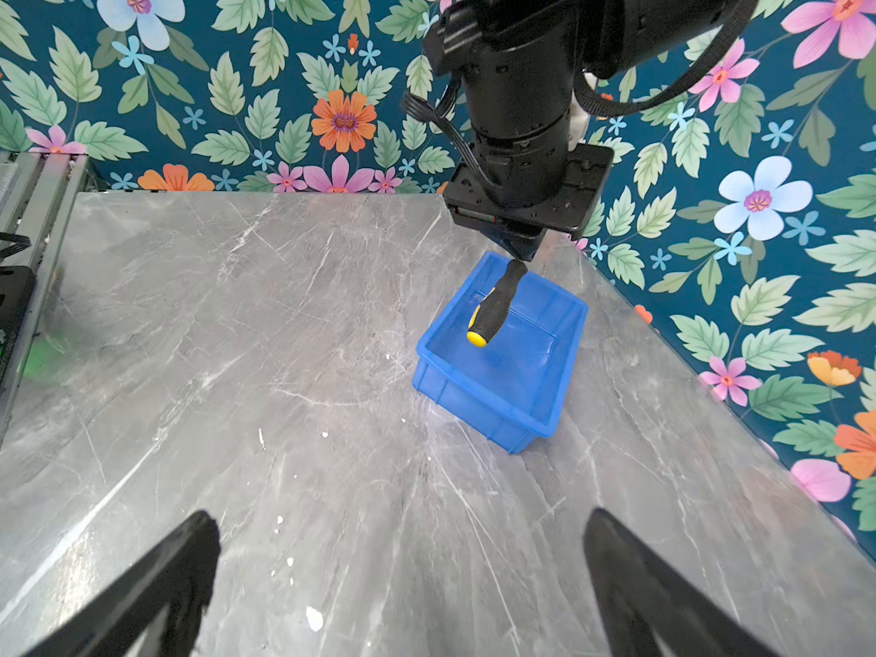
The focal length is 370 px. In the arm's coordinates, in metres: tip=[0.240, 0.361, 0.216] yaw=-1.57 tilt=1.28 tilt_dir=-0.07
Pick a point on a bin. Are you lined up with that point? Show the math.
Bin: pixel (489, 398)
Spot straight below the gripper: (315, 644)
Error right in the image ≈ 0.120 m
Error up in the image ≈ 0.145 m
Image right, in the arm's axes = (cos(yaw), sin(yaw)) = (cos(-1.57), sin(-1.57)) = (0.001, -1.000)
Image up, in the arm's axes = (-sin(yaw), cos(yaw)) = (1.000, 0.001)
Move = error right × image right + error up × image up = 0.120 × (0.001, -1.000) + 0.145 × (1.000, 0.001) = (0.145, -0.120) m
Goal = tip + move = (0.240, 0.361) + (0.145, -0.120) = (0.385, 0.241) m
Distance to move = √(0.145² + (-0.120)²) = 0.188 m
Lined up (within 0.02 m)? 0.188 ≥ 0.02, so no
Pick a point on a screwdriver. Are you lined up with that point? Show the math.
Screwdriver: pixel (492, 307)
Spot straight below the gripper: (315, 644)
Error right in the image ≈ 0.111 m
Error up in the image ≈ 0.194 m
Image right, in the arm's axes = (cos(yaw), sin(yaw)) = (cos(-1.57), sin(-1.57)) = (0.001, -1.000)
Image up, in the arm's axes = (-sin(yaw), cos(yaw)) = (1.000, 0.001)
Move = error right × image right + error up × image up = 0.111 × (0.001, -1.000) + 0.194 × (1.000, 0.001) = (0.194, -0.111) m
Goal = tip + move = (0.240, 0.361) + (0.194, -0.111) = (0.434, 0.250) m
Distance to move = √(0.194² + (-0.111)²) = 0.224 m
Lined up (within 0.02 m)? 0.224 ≥ 0.02, so no
